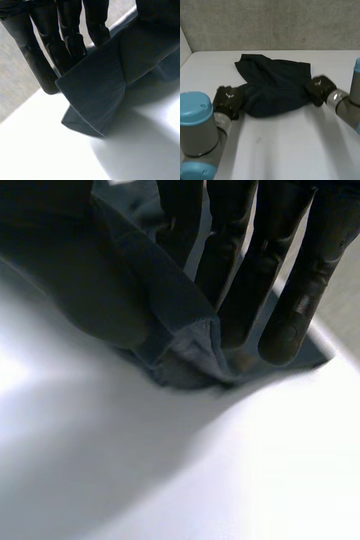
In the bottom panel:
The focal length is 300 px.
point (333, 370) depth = 47 centimeters
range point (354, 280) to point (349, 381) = 20 centimeters
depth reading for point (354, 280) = 54 centimeters
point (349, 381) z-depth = 48 centimeters
